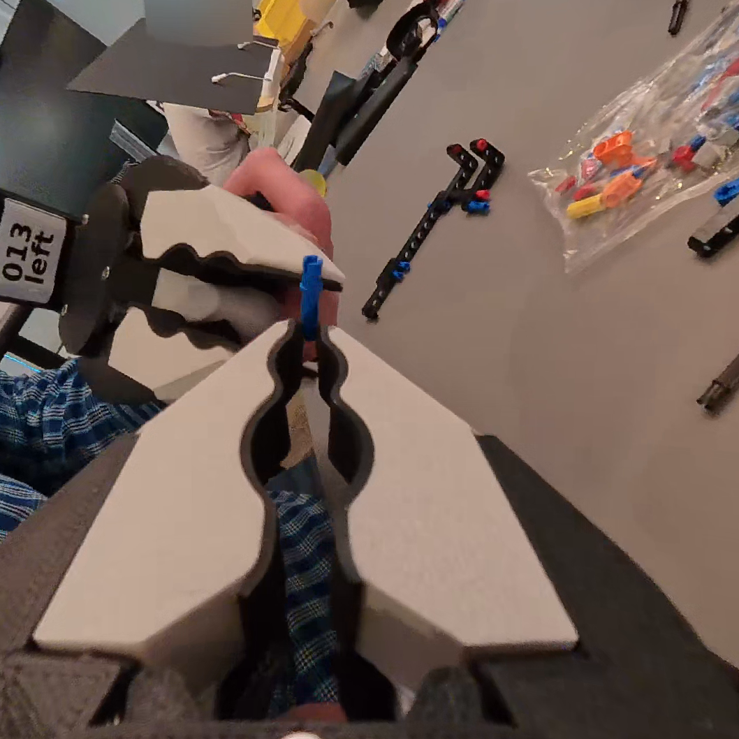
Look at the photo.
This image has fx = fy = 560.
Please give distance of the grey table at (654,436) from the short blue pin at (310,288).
approximately 0.130 m
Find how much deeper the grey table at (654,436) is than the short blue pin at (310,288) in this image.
approximately 0.058 m
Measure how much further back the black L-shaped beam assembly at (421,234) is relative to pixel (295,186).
approximately 0.190 m
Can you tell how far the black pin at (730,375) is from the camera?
approximately 0.184 m
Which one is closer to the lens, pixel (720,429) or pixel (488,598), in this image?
pixel (488,598)
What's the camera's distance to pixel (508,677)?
approximately 0.062 m
